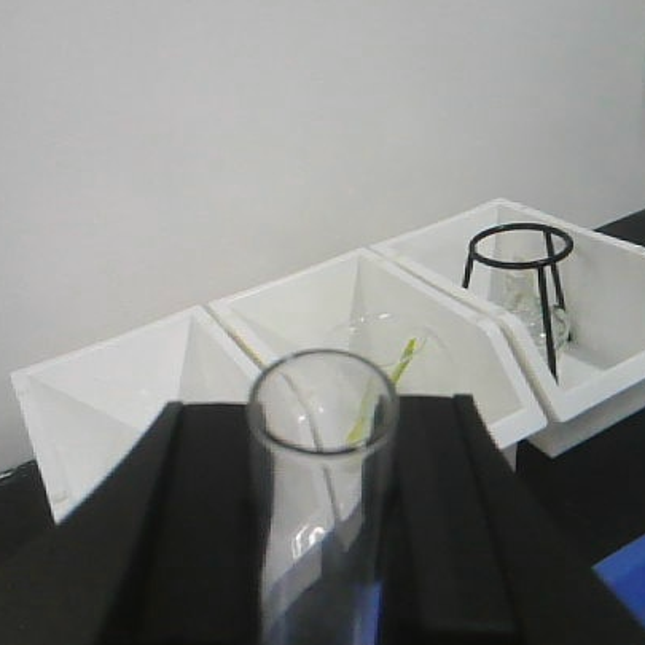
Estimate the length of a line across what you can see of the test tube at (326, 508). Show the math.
Real size ≈ 1.5 cm
Endpoints: (260, 508), (384, 508)
Apparent size = 384 - 260 = 124 px
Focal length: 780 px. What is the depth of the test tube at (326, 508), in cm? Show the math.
Distance = focal length × real size / apparent size = 780 × 1.5 / 124 = 9.4 cm
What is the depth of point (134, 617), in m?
0.074
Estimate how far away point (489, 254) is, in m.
0.685
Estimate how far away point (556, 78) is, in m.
0.841
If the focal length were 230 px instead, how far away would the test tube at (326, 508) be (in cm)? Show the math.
Distance = focal length × real size / apparent size = 230 × 1.5 / 124 = 2.8 cm
